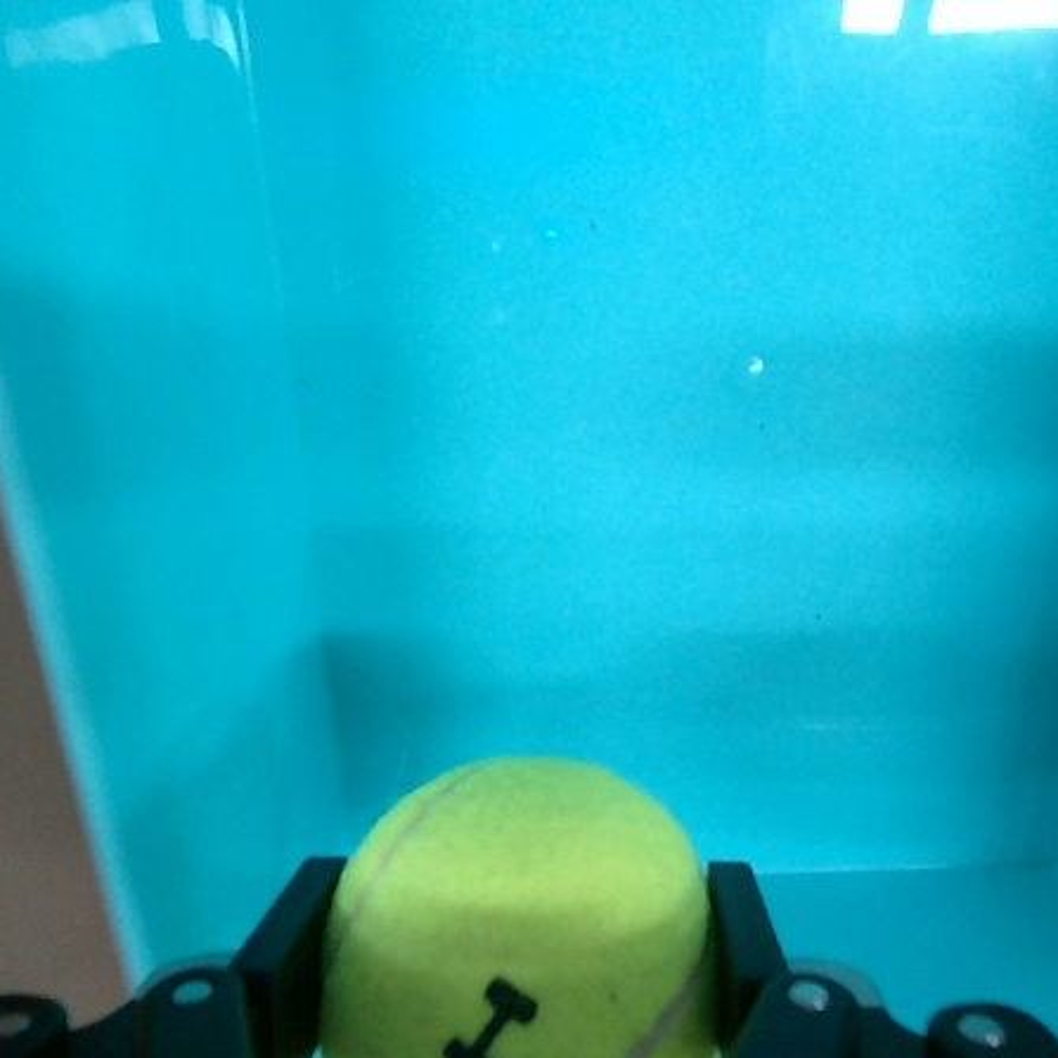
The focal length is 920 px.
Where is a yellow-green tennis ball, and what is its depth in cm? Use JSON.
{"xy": [521, 957], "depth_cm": 12.5}
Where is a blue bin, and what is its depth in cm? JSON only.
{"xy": [794, 413], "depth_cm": 24.3}
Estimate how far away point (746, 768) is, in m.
0.286
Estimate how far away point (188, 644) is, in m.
0.182
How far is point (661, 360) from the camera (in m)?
0.236
